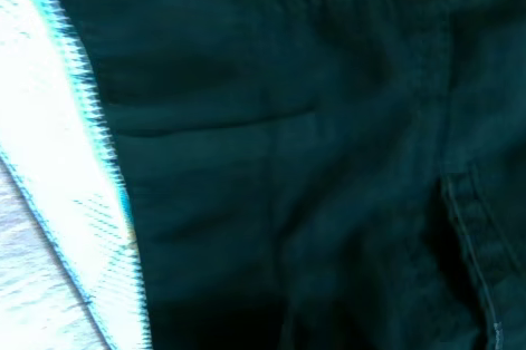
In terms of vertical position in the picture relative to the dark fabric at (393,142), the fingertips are further down.
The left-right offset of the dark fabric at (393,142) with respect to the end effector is 29 mm to the right.
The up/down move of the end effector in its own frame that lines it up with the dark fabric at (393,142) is 28 mm up.
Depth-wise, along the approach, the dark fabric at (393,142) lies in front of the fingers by 57 mm.
